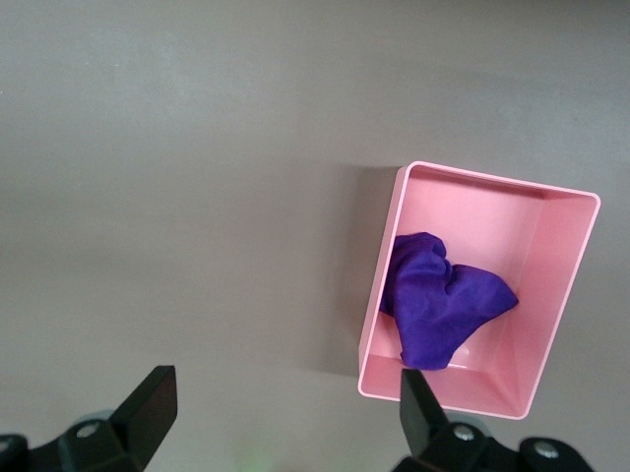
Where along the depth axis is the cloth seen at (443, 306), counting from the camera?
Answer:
Maybe 55.0 centimeters.
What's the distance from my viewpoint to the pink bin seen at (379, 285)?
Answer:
Around 49.9 centimeters.
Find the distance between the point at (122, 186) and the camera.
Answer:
Depth: 56.1 centimeters.
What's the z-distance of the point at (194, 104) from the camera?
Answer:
53.5 centimeters or so.
